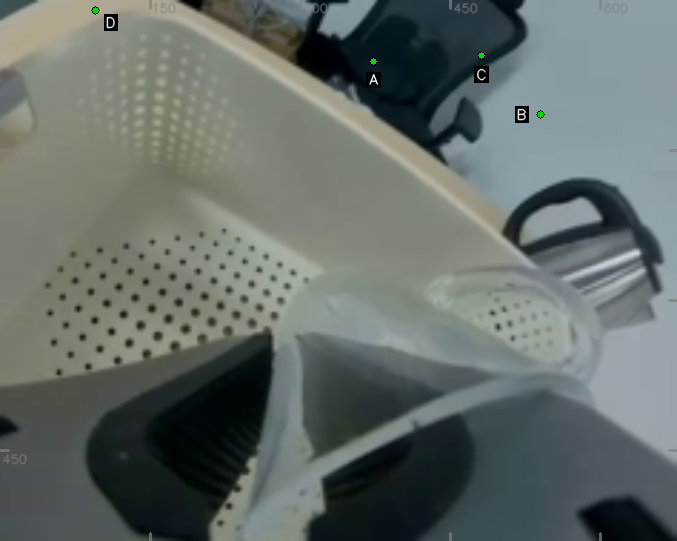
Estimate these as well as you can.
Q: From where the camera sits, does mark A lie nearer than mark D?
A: No
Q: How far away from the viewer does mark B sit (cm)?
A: ~79.5 centimetres
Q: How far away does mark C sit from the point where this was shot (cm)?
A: ~83.9 centimetres
